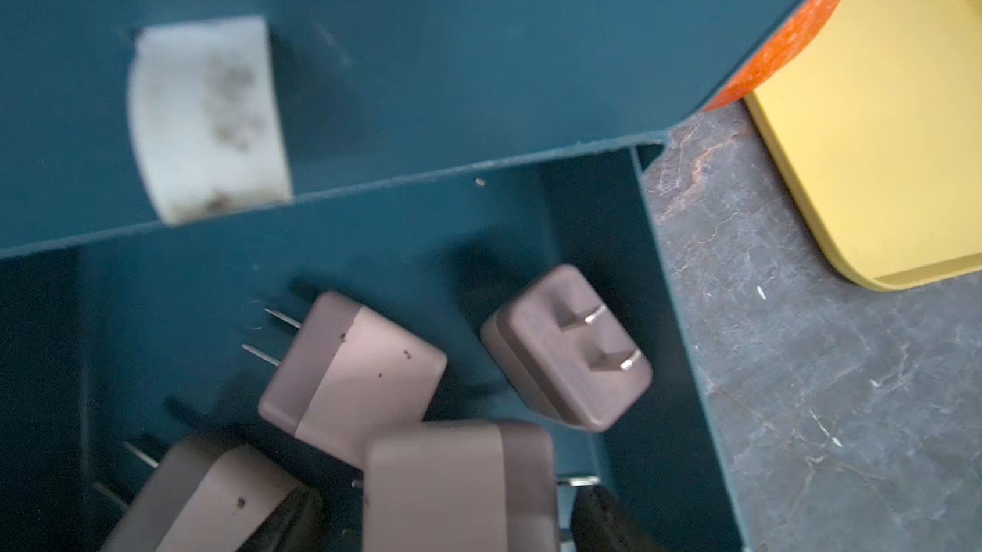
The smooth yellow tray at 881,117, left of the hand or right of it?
right
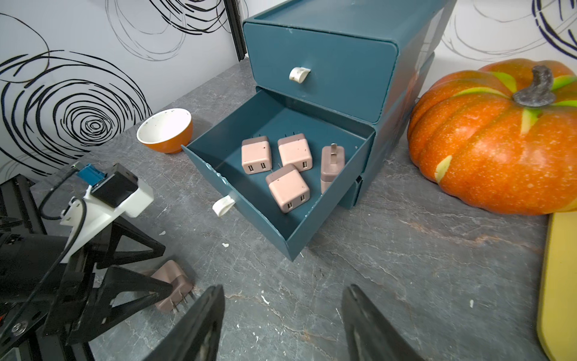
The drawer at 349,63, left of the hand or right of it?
right
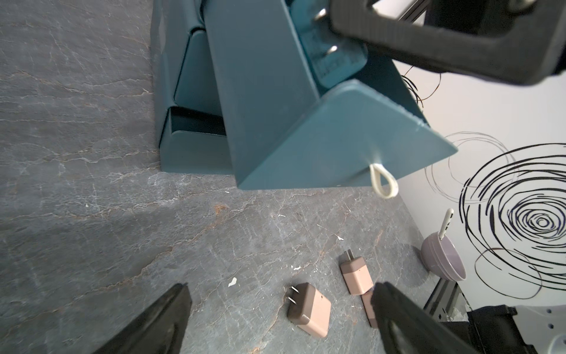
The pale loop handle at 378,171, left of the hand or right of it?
right
